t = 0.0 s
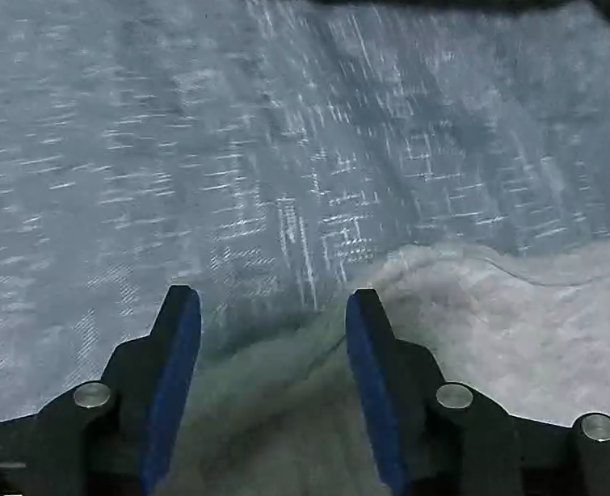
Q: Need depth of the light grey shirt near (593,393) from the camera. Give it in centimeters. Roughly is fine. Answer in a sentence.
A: From the lens, the light grey shirt near (593,393) is about 17 cm away.
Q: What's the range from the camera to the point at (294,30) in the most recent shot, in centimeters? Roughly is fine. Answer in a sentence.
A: The depth at the point at (294,30) in the most recent shot is 24 cm.
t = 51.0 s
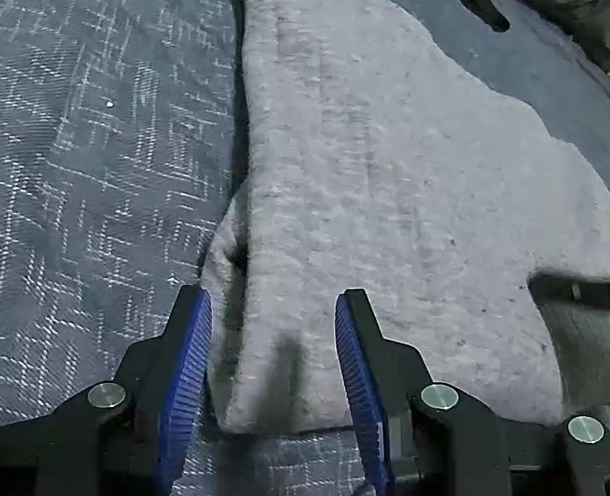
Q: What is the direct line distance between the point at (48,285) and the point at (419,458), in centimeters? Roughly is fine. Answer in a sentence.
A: The segment joining the point at (48,285) and the point at (419,458) has a length of 11 cm.
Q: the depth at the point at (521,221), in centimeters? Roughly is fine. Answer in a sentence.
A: The point at (521,221) is at a depth of 31 cm.
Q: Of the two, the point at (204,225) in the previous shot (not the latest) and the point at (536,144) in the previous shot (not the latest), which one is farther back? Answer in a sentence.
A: Of the point at (204,225) in the previous shot (not the latest) and the point at (536,144) in the previous shot (not the latest), the more remote from the camera is the point at (536,144) in the previous shot (not the latest).
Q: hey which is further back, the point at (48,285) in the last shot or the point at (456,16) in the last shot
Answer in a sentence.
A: Comparing the point at (456,16) in the last shot and the point at (48,285) in the last shot, the more distant object is the point at (456,16) in the last shot.
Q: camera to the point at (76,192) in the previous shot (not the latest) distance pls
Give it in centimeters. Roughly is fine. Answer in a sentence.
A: The distance between the lens and the point at (76,192) in the previous shot (not the latest) is 19 cm.
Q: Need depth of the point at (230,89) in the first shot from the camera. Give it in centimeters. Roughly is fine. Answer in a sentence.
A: The distance from the camera to the point at (230,89) in the first shot is 22 cm.
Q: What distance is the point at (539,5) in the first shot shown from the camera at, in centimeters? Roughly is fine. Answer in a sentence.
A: In camera coordinates, the point at (539,5) in the first shot shown has a depth of 29 cm.
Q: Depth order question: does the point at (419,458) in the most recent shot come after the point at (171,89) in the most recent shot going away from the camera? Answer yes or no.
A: No.
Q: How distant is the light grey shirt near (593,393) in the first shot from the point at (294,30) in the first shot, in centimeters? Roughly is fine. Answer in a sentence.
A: Going straight from the point at (294,30) in the first shot to the light grey shirt near (593,393) in the first shot covers 23 cm.
